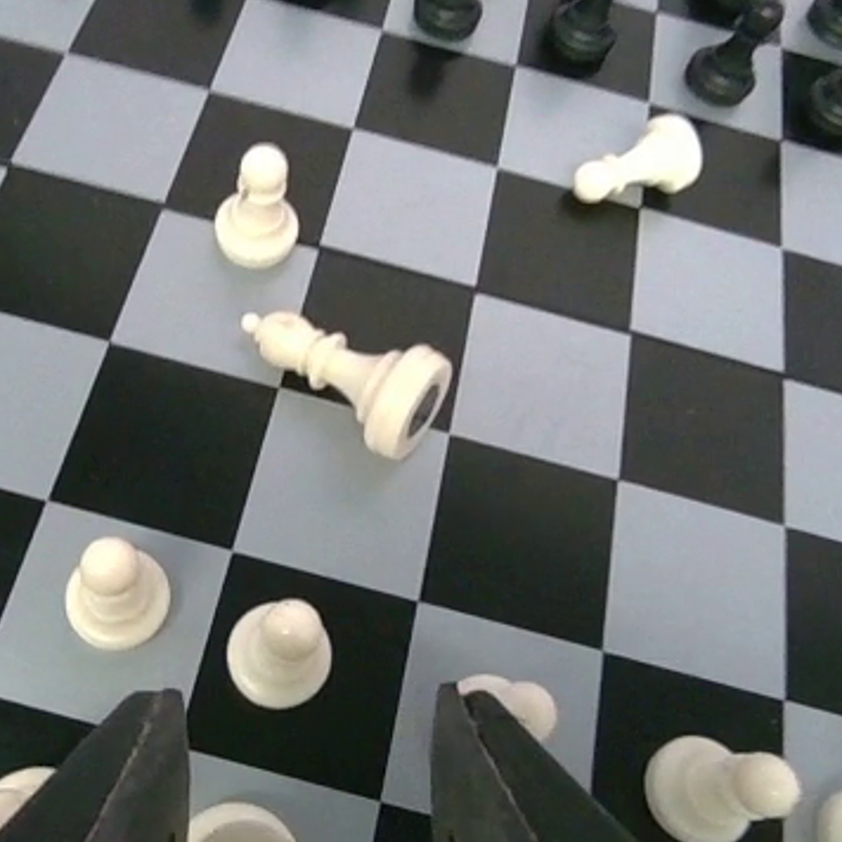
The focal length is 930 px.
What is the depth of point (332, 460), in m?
0.161
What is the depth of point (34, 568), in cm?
14.7
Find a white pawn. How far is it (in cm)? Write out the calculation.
Position in the image: (254, 211)
Edges: (221, 205), (289, 205)
Span in the image = 289 - 221 = 68 px
Actual span ≈ 1.3 cm
Distance from the camera = focal length · actual span / span in the image = 930 · 1.3 / 68 = 17.8 cm
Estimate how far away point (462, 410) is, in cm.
16.8
